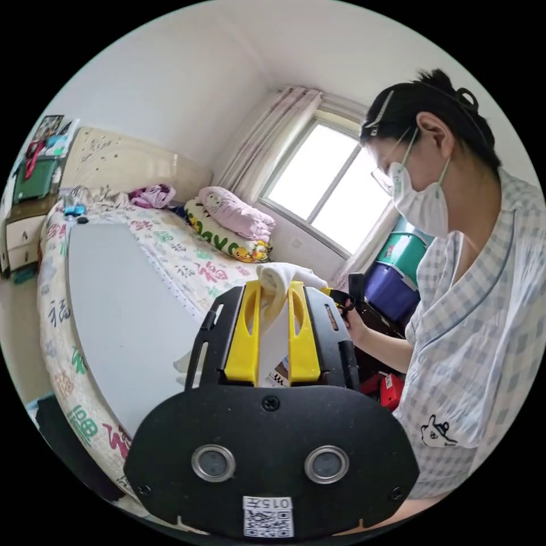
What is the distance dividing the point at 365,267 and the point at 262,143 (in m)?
1.884

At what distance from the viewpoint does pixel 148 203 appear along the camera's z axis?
114.4 cm

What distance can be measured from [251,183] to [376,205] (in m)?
1.549

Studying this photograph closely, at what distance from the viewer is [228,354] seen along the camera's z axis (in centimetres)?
6.8

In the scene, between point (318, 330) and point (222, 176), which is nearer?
point (318, 330)

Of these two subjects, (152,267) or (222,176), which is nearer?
(152,267)

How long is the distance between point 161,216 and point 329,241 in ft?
5.700

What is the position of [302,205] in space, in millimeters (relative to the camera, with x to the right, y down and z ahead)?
(337, -937, 1886)

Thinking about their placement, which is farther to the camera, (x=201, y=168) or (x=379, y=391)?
(x=201, y=168)

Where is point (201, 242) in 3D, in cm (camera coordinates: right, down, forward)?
(-63.7, -30.9, 123.4)

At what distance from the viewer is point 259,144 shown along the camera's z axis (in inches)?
61.78

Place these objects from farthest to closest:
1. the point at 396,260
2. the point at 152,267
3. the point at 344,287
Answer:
the point at 344,287, the point at 396,260, the point at 152,267

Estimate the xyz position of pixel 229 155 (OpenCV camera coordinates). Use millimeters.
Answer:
(-675, -1767, 1822)

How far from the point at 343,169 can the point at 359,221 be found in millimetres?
700

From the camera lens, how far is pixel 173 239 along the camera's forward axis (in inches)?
39.44

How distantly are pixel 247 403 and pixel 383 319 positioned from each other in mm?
1281

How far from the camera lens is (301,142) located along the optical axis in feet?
5.457

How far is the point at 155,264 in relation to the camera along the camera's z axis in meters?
0.682

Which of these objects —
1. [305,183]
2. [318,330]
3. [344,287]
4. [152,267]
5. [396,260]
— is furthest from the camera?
[305,183]

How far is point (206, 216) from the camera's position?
4.526 ft

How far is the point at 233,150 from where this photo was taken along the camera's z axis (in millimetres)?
1778

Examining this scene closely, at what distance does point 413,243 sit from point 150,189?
2.414m

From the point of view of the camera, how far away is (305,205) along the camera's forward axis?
187.8 cm
